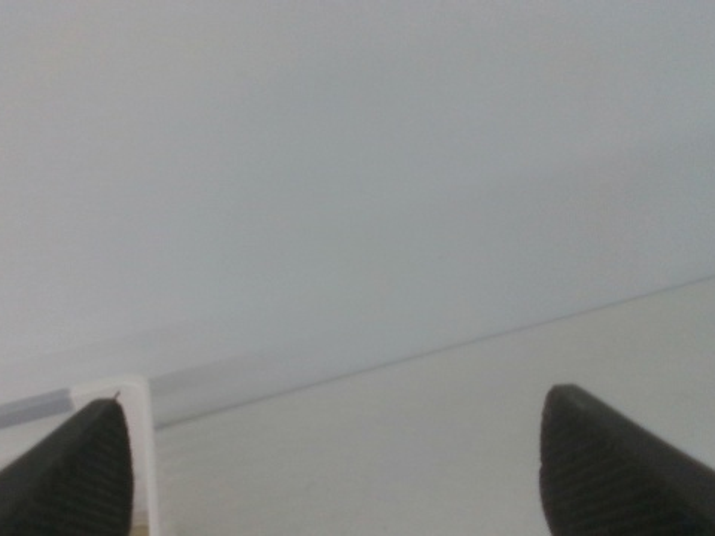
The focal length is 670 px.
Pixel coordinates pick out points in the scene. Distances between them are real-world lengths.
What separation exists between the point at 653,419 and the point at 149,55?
50.0 centimetres

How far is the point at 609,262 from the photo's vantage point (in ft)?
2.239

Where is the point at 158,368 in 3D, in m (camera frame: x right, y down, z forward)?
(-0.182, 0.092, 0.608)

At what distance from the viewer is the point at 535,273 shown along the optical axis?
2.179 ft

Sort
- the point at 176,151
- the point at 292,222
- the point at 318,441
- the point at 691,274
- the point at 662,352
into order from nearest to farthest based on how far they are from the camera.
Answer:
1. the point at 176,151
2. the point at 292,222
3. the point at 318,441
4. the point at 662,352
5. the point at 691,274

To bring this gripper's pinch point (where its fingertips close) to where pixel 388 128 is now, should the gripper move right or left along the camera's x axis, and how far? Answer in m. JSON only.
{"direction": "right", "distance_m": 0.027}

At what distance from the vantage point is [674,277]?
71.8cm

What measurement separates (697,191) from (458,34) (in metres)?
0.306

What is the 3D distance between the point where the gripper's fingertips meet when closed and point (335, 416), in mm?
528

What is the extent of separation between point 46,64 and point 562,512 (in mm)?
446

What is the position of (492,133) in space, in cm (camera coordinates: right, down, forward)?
(11.2, -11.2, 56.9)

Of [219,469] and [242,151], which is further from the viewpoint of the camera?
[219,469]

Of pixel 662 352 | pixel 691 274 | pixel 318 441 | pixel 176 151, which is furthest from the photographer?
pixel 691 274

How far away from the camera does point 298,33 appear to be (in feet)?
1.577

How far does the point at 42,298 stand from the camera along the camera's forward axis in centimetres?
53.7

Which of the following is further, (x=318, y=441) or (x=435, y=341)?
(x=435, y=341)

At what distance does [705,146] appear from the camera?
636 mm

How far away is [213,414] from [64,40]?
0.366 metres

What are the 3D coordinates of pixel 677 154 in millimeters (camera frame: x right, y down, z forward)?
(290, -104, 633)

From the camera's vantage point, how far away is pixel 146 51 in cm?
45.7

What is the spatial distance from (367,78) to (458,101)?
3.16 inches

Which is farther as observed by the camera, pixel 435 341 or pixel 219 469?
pixel 435 341

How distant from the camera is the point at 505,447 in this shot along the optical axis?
583mm

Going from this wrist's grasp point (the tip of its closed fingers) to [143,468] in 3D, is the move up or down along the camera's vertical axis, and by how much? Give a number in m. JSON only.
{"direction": "down", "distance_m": 0.107}

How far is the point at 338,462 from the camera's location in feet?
1.926

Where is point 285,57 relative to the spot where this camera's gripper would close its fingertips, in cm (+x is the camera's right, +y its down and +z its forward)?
(-5.0, -18.2, 36.8)

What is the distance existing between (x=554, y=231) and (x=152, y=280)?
0.369m
